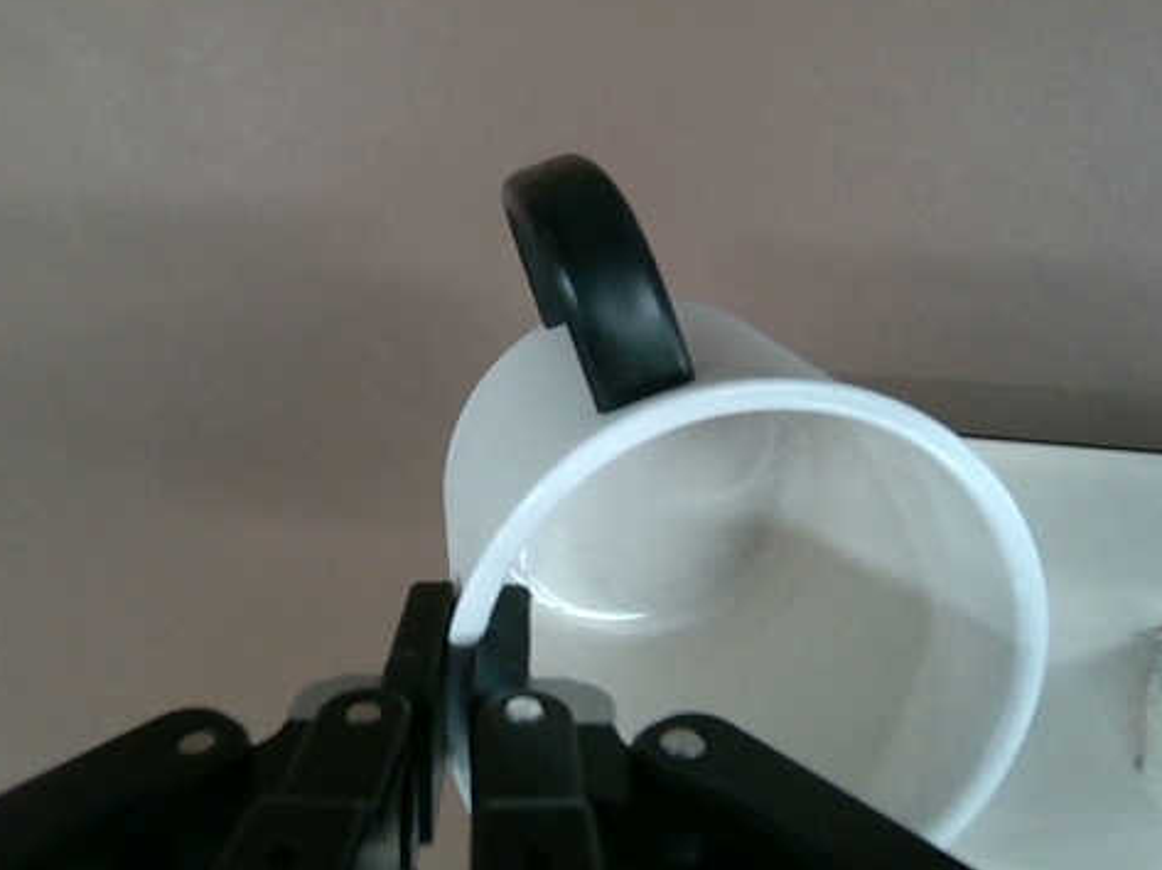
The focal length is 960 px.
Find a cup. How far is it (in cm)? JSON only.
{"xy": [750, 541], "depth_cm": 22.6}
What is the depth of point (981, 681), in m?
0.17
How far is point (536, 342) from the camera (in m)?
0.20
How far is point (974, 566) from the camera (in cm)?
16.7
